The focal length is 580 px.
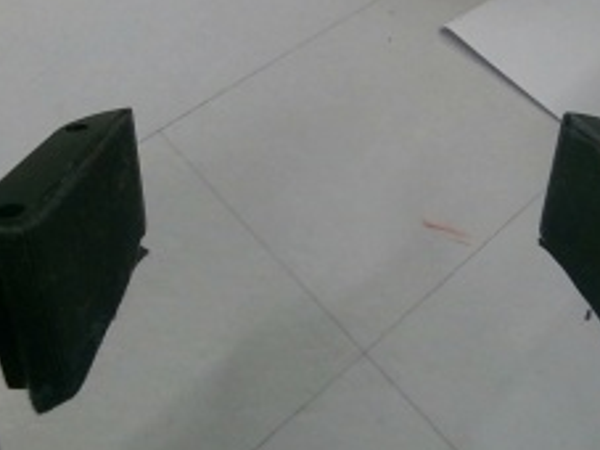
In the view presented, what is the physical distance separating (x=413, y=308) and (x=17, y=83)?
0.485 feet

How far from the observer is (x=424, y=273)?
0.499ft

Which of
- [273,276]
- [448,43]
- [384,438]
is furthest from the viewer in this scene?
[448,43]

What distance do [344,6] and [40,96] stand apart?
0.361 ft

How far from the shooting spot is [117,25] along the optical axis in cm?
20.4

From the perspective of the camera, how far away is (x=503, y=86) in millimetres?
185

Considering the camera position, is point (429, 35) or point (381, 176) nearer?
point (381, 176)

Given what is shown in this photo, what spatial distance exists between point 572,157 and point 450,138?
0.319ft

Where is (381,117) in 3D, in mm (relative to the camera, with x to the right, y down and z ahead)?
(26, -34, 180)

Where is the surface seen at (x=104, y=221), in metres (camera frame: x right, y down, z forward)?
(-0.030, -0.001, 0.088)

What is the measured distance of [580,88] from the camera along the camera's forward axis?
7.22 inches

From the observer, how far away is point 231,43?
198 mm

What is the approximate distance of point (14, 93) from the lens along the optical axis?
0.188m

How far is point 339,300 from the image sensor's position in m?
0.149

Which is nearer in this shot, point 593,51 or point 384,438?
point 384,438

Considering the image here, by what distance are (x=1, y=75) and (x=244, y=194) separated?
0.323 ft

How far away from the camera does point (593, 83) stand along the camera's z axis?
0.185 metres

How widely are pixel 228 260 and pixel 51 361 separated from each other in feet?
0.273

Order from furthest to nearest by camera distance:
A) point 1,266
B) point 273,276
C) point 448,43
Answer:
point 448,43 > point 273,276 > point 1,266

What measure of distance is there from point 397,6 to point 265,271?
0.115 meters

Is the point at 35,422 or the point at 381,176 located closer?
the point at 35,422

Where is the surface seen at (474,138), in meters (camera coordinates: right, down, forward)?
(0.054, -0.027, 0.175)

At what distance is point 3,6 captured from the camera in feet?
0.690
